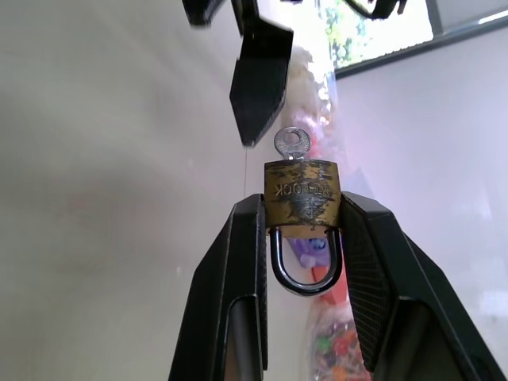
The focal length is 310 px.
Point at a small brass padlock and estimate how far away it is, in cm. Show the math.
Pixel: (302, 188)
Opposite edges: (266, 212), (338, 210)
Apparent size = √((338 − 266)² + (212 − 210)²) = 72 px
Physical size ≈ 2.1 cm
Distance from the camera = focal length × physical size ÷ apparent size = 310 × 2.1 ÷ 72 = 9.0 cm
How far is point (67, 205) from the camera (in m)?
0.15
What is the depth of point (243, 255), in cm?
6.8
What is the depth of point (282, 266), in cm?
8.7
